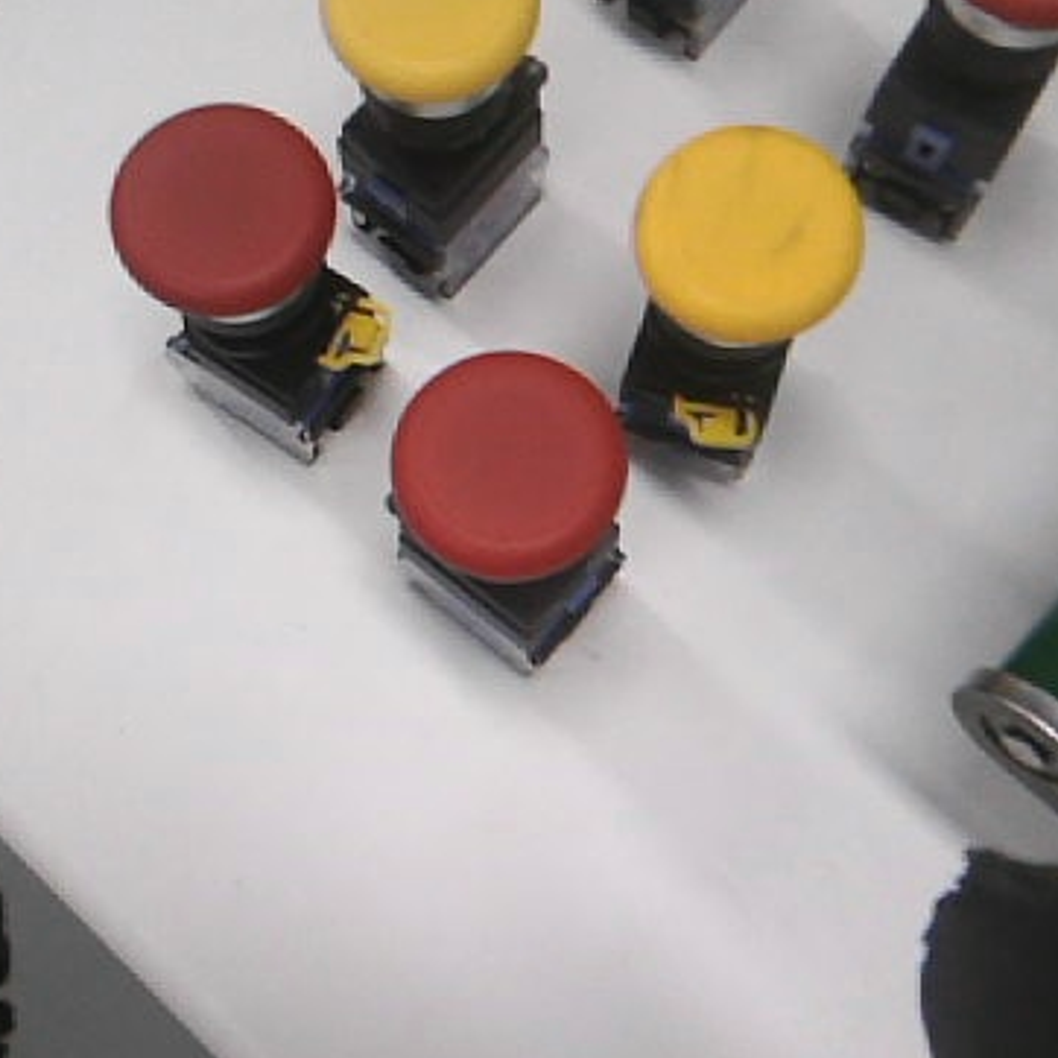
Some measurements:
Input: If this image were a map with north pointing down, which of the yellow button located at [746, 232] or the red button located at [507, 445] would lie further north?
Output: the red button
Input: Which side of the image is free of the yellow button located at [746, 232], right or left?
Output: left
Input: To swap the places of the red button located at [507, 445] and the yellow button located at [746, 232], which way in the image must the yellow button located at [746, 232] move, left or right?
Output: left
